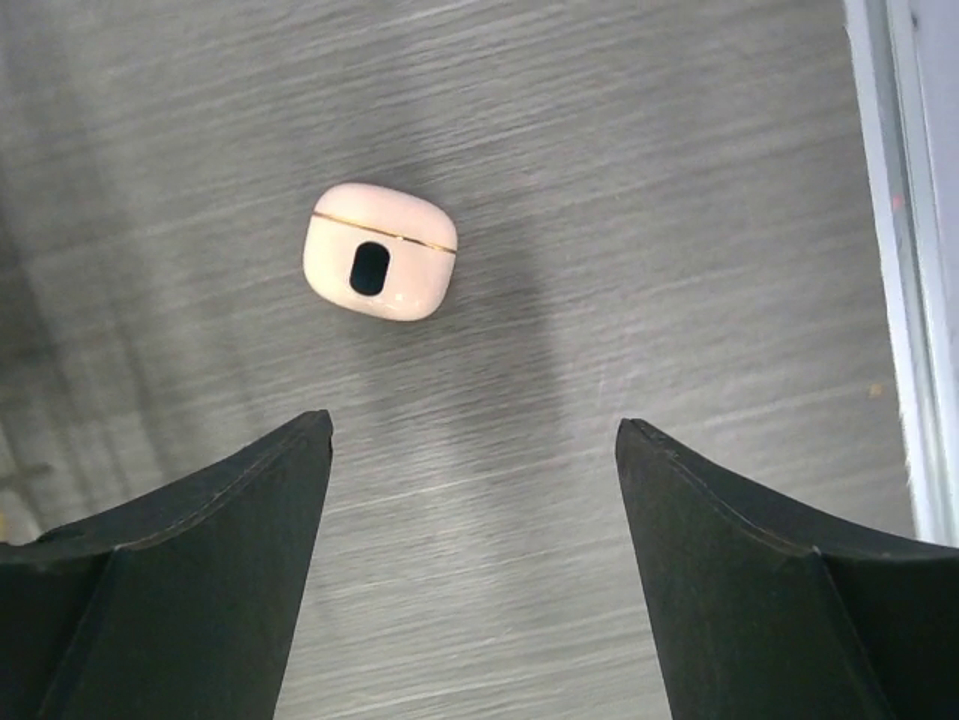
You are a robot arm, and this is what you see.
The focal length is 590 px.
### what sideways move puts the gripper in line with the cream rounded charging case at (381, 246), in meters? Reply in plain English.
Lining my fingers up with the cream rounded charging case at (381, 246) takes a sideways move of 0.033 meters to the left.

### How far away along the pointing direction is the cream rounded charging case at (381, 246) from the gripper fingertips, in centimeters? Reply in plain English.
Counting only the direction the gripper points, the cream rounded charging case at (381, 246) is ahead of the jaw tips by 7.9 centimeters.

